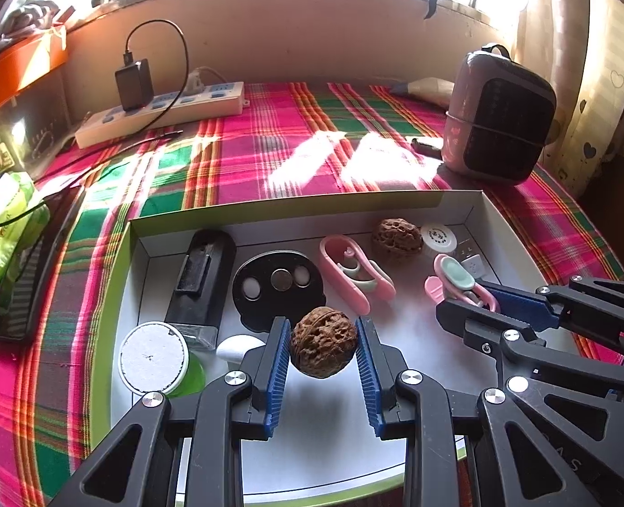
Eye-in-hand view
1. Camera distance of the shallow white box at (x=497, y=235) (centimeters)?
Around 16.4 cm
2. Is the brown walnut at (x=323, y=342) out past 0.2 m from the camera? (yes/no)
No
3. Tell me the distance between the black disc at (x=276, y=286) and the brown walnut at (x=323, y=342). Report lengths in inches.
Around 1.5 in
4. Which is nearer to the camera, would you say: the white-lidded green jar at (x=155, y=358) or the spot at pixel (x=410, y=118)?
The white-lidded green jar at (x=155, y=358)
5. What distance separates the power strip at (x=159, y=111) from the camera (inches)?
Around 11.0 in
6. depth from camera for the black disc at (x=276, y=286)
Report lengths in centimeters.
Around 13.0 cm
